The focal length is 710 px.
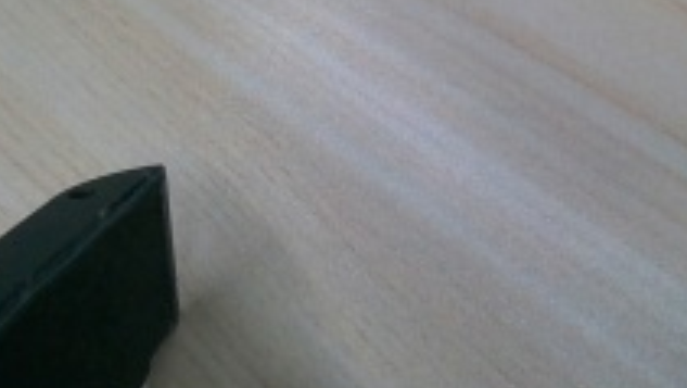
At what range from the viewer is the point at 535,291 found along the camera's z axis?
96 mm

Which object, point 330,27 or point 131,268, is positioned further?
point 330,27

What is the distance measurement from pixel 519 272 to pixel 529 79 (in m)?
0.032

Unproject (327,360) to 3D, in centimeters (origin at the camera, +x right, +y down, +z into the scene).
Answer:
(-0.2, 2.2, 9.6)

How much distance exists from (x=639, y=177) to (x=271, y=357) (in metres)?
0.059

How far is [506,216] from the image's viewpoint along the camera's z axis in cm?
10.1

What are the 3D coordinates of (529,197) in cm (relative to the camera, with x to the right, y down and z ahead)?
(2.7, 0.0, 10.2)

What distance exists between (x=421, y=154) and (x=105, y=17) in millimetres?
59

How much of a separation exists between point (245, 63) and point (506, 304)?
5.6cm

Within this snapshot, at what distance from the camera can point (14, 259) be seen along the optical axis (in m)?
0.067

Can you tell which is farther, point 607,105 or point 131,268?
point 607,105

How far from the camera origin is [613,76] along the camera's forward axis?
0.108m

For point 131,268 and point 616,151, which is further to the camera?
point 616,151

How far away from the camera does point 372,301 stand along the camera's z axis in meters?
0.099

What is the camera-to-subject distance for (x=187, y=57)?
118 millimetres

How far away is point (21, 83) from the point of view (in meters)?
0.120

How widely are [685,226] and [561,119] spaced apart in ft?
0.079

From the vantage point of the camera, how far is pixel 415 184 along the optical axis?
0.344 ft

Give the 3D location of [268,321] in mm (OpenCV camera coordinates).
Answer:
(-10, 17, 100)

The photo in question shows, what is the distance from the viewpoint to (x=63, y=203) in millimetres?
77
